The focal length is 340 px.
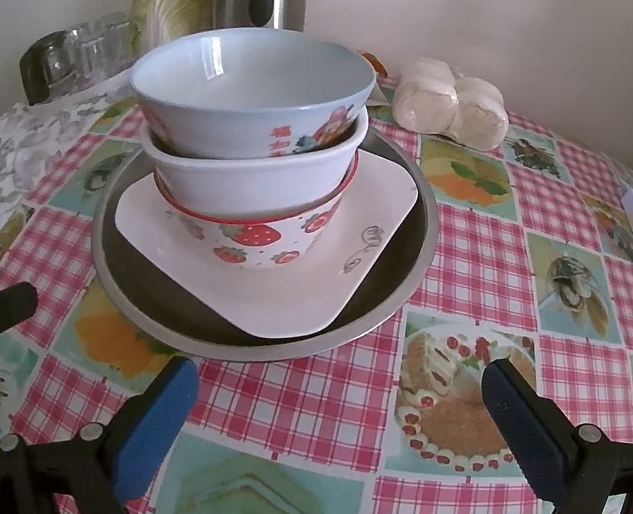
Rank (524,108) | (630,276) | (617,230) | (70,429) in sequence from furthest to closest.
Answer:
(524,108)
(617,230)
(630,276)
(70,429)

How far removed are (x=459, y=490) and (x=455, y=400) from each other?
2.51 inches

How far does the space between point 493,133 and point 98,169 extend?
461mm

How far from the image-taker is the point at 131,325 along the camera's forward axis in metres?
0.216

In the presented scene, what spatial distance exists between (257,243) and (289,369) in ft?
0.300

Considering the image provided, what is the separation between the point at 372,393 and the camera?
0.670 feet

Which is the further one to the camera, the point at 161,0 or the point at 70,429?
the point at 161,0

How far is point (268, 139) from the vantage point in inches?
4.59

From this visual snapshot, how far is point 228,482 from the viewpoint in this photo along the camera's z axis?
161mm

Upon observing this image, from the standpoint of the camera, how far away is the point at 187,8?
0.355 meters

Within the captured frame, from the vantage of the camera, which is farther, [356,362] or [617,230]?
[617,230]

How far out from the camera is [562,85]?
0.437 m

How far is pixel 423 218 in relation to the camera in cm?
21.5

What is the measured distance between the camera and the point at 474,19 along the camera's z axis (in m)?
0.413

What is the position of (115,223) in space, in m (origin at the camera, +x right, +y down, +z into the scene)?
(-0.130, -0.022, 0.193)

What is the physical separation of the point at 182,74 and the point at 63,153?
0.307 m

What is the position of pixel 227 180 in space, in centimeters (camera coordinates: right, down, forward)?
(-3.6, -3.0, 13.0)

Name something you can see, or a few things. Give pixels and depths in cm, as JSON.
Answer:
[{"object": "white square plate", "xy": [287, 279], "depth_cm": 19.2}, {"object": "checked tablecloth", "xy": [469, 507], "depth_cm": 15.6}, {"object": "round steel plate", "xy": [403, 290], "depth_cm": 17.8}]
